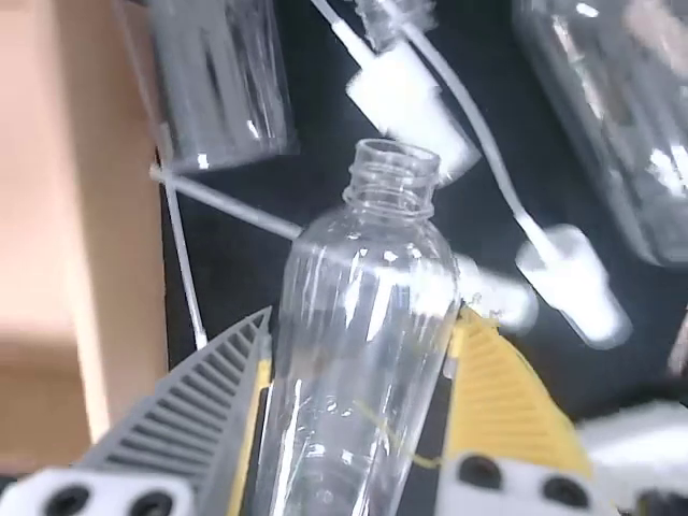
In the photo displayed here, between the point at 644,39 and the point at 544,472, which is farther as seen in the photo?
the point at 644,39

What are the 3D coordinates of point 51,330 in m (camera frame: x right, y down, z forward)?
(-0.129, 0.036, 0.226)

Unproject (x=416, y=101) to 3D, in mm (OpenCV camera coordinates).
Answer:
(30, -53, 173)

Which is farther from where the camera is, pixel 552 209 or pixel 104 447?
pixel 552 209

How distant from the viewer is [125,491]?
0.269ft

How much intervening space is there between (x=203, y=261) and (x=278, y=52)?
0.291 feet

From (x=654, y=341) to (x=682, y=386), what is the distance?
0.080ft

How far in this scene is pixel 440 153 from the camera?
178mm

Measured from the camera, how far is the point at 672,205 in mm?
167

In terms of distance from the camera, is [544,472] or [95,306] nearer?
[544,472]

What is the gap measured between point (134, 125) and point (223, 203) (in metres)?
0.043

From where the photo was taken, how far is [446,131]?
175mm

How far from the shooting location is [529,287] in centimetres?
19.1

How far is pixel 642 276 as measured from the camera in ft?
0.603

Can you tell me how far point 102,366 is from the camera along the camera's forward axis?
0.169 m

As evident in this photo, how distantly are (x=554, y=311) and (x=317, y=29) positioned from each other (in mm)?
138

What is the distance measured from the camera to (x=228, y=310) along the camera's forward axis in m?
0.211
